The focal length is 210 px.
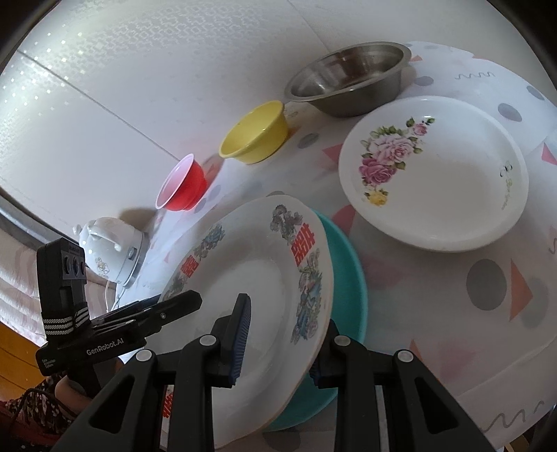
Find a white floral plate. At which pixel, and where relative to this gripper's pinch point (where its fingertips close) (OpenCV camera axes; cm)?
(446, 180), offset (12.0, -7.9, -1.8)

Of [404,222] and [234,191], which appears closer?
[404,222]

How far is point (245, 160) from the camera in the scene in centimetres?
27.1

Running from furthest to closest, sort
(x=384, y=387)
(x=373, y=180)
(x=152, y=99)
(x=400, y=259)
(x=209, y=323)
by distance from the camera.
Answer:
1. (x=152, y=99)
2. (x=209, y=323)
3. (x=373, y=180)
4. (x=400, y=259)
5. (x=384, y=387)

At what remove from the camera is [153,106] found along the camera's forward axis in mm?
287

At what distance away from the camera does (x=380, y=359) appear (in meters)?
0.066

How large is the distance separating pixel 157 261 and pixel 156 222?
138 millimetres

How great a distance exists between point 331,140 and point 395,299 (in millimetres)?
169

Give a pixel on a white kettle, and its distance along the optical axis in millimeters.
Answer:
(111, 250), 360 millimeters

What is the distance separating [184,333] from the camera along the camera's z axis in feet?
0.592

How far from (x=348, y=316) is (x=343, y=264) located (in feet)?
0.113

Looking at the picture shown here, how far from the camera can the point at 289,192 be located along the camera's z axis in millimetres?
208

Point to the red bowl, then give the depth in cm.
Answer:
(183,187), 29.8 cm

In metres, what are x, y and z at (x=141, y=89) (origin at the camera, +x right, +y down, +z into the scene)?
(-0.240, -0.271, 0.254)

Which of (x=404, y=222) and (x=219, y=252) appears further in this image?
(x=219, y=252)

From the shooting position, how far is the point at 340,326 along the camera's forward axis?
119 mm

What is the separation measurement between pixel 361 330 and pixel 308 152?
184 mm

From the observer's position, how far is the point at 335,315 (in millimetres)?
125

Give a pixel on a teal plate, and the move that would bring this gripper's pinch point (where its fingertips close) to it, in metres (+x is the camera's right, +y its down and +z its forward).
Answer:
(348, 271), offset (0.045, -0.016, 0.000)

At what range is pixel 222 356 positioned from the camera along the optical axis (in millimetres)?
70

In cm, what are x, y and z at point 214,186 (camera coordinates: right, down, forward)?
(-9.9, -8.7, 33.0)
